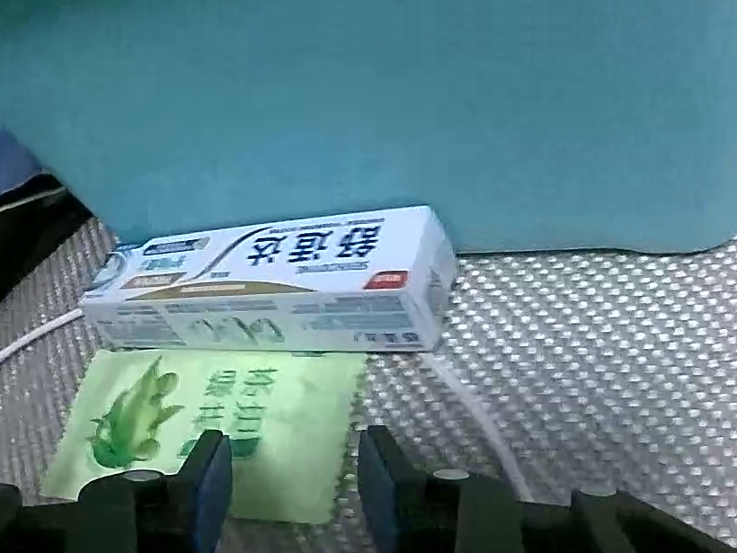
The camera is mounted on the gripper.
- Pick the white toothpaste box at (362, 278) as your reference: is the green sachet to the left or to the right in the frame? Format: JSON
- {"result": "left"}
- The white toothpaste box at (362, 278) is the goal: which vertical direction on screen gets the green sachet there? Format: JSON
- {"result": "up"}
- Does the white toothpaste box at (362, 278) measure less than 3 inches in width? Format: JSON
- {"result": true}
